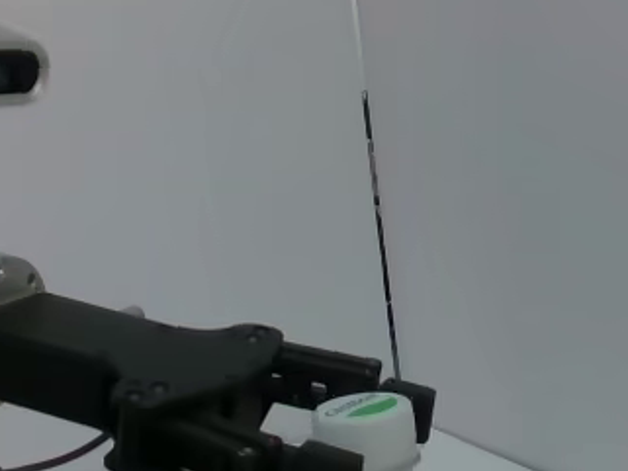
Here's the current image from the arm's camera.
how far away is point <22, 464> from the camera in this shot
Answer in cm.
86.0
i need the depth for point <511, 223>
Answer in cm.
77.2
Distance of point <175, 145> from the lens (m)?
0.875
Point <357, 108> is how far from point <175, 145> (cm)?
14.7
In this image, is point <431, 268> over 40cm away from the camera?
Yes.
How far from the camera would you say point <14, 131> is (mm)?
834
